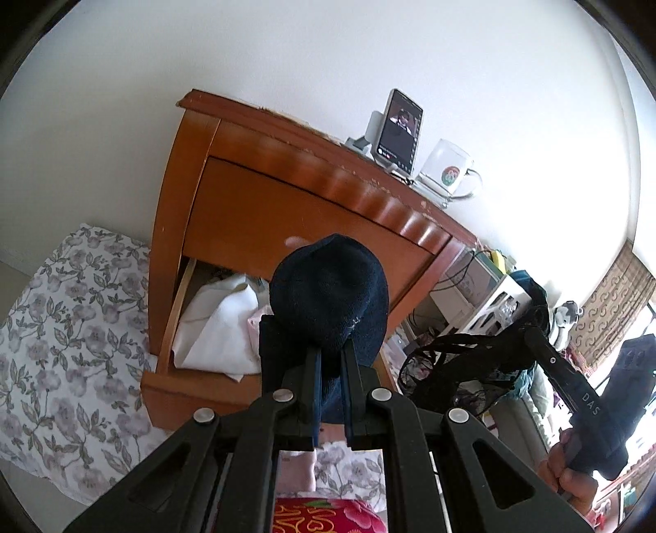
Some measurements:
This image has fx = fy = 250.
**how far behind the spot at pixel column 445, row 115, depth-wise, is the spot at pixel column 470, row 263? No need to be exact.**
213mm

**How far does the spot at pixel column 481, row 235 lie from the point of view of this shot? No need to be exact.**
889mm

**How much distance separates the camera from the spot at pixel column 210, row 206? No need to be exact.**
287mm

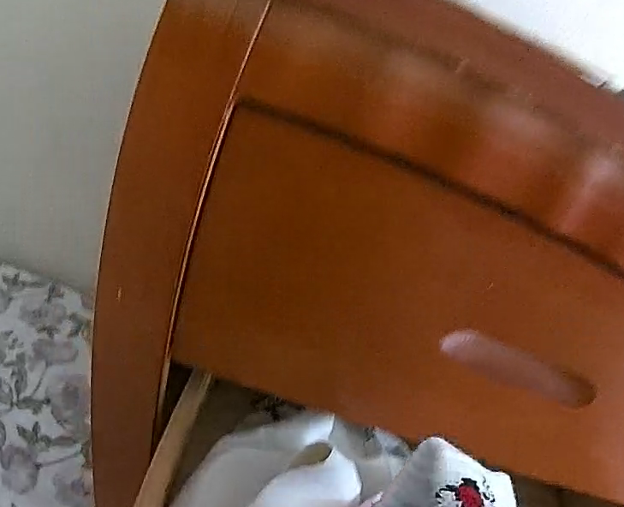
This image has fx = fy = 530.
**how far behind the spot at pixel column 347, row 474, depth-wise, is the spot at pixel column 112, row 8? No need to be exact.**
295mm

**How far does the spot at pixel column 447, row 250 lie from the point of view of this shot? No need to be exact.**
241mm

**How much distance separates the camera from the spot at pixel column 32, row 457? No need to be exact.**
481mm

